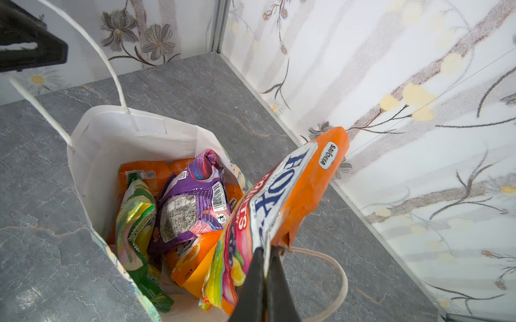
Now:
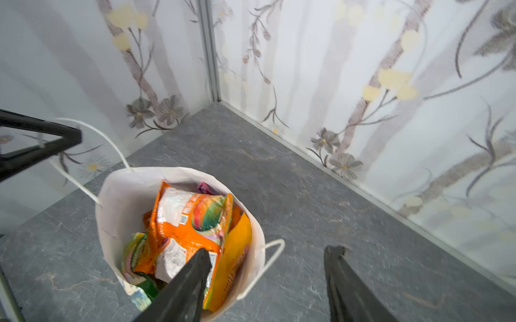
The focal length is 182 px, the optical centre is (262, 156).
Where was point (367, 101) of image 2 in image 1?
[381, 110]
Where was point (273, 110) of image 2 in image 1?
[279, 85]
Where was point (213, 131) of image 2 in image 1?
[207, 86]
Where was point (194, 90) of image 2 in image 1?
[194, 27]
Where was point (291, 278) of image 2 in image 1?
hidden
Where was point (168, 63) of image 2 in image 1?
out of view
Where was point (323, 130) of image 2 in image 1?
[326, 123]
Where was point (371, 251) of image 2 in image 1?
[338, 248]
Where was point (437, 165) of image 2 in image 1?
[418, 188]
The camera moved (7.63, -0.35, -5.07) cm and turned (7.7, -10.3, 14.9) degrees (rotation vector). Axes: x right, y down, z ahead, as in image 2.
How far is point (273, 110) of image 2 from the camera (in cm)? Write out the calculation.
In image 1: (279, 85)
Lens distortion: small, but non-square pixels can throw off triangulation
Depth ≈ 65.1 cm
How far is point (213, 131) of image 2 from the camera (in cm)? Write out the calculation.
In image 1: (207, 86)
Lens distortion: small
Without the rotation = (207, 86) rotated by (-7.7, 10.3, -14.9) degrees = (231, 126)
Shift in x = 231 − 213 = 18 px
Pixels from centre = 231 − 262 = -31 px
Depth = (focal length × move right − pixels from centre × move ahead) ÷ shift = (182 × 7.63 − (-31) × (-5.07)) ÷ 18 = (1388.66 − 157.17) ÷ 18 = 1231.49 ÷ 18 = 68.4 cm
